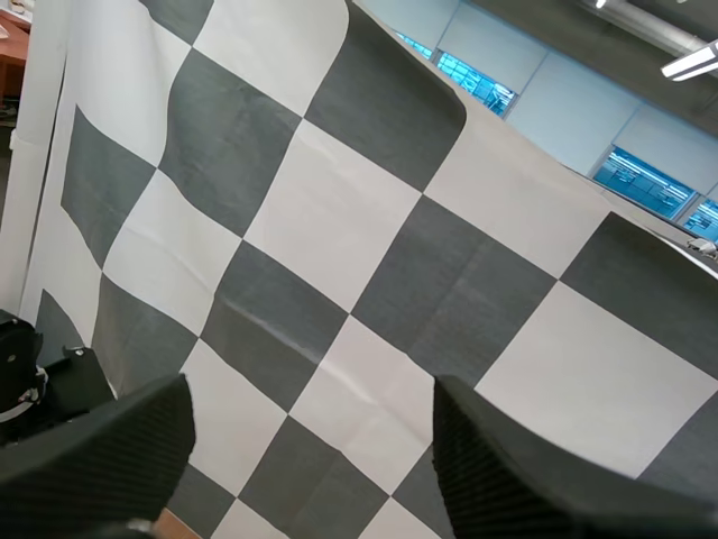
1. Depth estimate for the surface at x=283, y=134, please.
About 47.2 centimetres from the camera.
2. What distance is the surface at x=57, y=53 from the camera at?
It's roughly 55.6 centimetres from the lens.
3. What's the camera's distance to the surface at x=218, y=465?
Maybe 58.1 centimetres.
